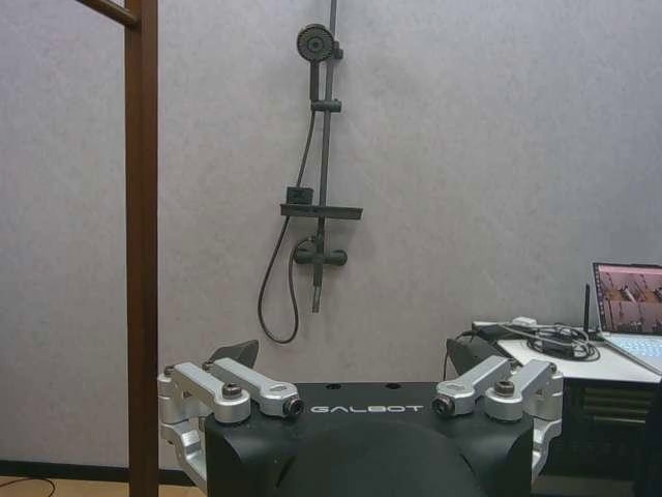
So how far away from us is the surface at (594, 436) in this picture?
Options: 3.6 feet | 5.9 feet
3.6 feet
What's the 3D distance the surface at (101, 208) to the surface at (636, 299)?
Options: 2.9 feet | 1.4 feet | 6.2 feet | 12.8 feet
6.2 feet
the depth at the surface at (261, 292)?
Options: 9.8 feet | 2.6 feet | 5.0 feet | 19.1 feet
5.0 feet
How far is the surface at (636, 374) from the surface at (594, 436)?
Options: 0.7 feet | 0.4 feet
0.7 feet
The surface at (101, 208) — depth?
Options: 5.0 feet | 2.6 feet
5.0 feet
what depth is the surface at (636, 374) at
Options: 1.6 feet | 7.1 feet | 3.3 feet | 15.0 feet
3.3 feet
